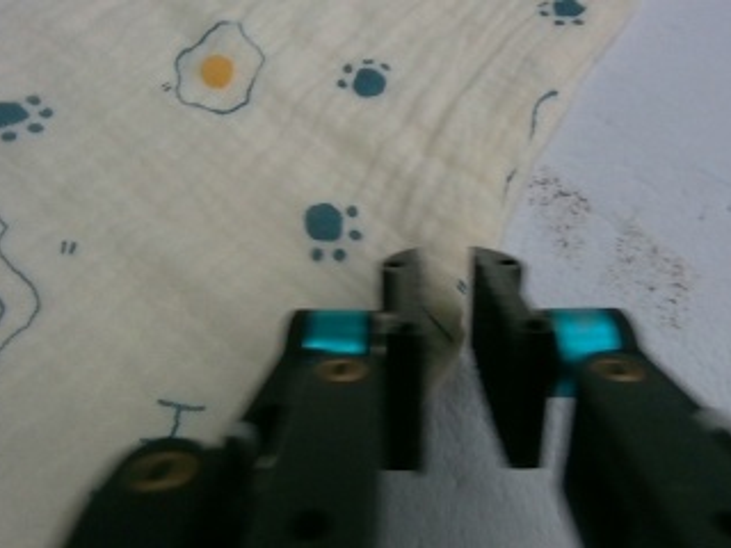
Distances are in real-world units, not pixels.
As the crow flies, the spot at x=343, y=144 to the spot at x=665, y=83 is 4.3in.
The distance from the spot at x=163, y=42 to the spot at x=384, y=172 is 3.1in.
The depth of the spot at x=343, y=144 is 5.4in.
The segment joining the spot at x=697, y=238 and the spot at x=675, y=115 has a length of 1.8in.
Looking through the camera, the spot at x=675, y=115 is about 5.9in away.
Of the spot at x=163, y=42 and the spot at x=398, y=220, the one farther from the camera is the spot at x=163, y=42.
